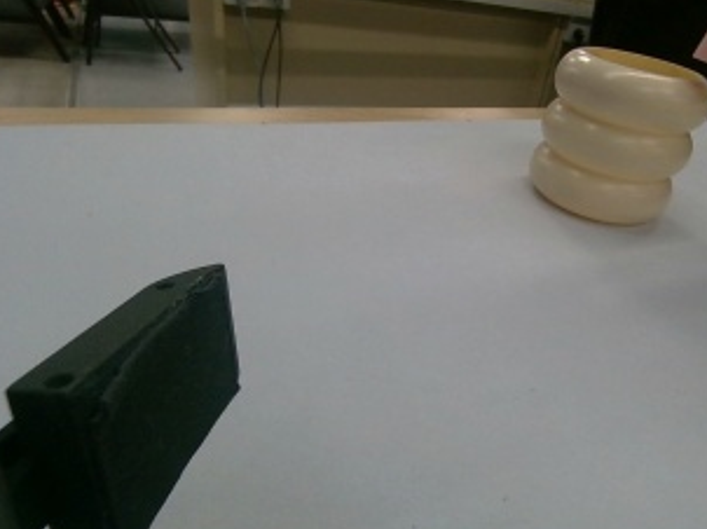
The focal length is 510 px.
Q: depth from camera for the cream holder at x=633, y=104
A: about 30.4 cm
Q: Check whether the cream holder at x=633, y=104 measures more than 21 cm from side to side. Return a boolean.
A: false
